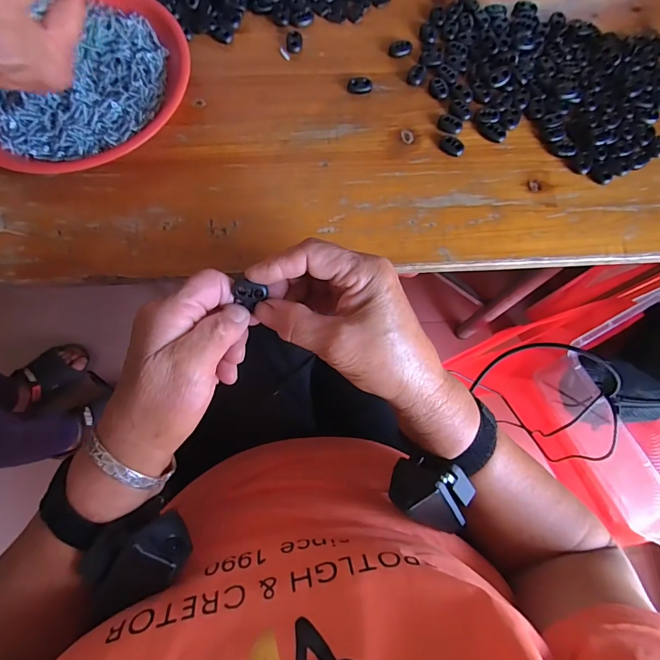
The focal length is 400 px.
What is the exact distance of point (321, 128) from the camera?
0.36m

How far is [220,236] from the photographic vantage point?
331 millimetres

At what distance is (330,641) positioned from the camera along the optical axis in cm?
18.2

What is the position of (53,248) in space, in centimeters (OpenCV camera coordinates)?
(-22.0, -6.4, 32.2)

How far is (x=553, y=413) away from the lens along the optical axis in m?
0.60

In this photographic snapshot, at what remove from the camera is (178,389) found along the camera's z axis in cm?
21.1

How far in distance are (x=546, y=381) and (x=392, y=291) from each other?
48.1 centimetres

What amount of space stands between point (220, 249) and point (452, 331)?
900 mm

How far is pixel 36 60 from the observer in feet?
0.82

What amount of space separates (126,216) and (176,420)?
0.20 metres

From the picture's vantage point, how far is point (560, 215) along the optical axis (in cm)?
34.1

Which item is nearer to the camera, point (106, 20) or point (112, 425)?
point (112, 425)

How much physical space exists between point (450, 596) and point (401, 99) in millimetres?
376

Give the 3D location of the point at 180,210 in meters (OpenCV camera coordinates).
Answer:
(-0.124, -0.099, 0.334)

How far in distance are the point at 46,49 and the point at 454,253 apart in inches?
12.32

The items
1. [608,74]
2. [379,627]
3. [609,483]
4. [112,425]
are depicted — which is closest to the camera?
[379,627]

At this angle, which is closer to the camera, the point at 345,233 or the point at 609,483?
the point at 345,233

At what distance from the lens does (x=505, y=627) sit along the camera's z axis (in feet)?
0.58

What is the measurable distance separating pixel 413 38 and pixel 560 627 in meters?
0.47

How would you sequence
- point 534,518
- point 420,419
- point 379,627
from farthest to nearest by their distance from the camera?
1. point 534,518
2. point 420,419
3. point 379,627

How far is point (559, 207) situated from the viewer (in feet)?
1.13

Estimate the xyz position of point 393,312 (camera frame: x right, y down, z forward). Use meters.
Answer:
(0.037, -0.010, 0.233)

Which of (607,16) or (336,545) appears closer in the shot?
(336,545)
